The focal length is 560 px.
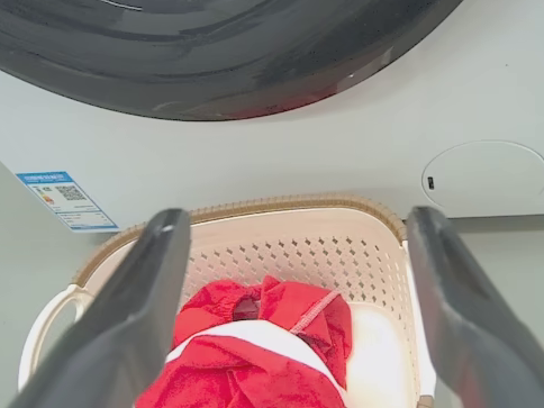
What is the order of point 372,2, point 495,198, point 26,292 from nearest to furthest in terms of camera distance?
1. point 372,2
2. point 495,198
3. point 26,292

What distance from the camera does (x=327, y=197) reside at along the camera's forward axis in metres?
0.457

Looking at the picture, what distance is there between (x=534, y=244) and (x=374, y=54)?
28.4 centimetres

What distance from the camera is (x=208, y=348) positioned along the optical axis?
17.24 inches

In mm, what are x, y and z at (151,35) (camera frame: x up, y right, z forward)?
(124, -88, 419)

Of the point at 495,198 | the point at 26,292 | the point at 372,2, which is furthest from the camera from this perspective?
the point at 26,292

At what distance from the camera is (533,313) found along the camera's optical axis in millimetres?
491

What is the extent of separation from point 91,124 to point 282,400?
30.7 centimetres

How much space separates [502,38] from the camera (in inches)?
15.48

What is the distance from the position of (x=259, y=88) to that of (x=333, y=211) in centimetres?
11.7

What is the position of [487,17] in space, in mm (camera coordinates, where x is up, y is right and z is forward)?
(133, 153, 383)

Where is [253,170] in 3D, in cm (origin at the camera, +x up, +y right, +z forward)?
(3.3, -1.8, 54.0)

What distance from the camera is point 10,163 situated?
0.609 meters

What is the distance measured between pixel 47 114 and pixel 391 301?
36.6 centimetres

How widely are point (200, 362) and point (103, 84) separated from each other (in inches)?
9.10

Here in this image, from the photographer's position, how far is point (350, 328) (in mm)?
512

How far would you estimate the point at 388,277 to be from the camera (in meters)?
0.480

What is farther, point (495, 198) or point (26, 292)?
point (26, 292)

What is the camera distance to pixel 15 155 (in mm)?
598

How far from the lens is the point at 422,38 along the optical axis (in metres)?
0.379

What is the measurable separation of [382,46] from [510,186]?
0.211 m

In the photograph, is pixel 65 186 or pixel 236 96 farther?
pixel 65 186

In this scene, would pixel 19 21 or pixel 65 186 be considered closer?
pixel 19 21
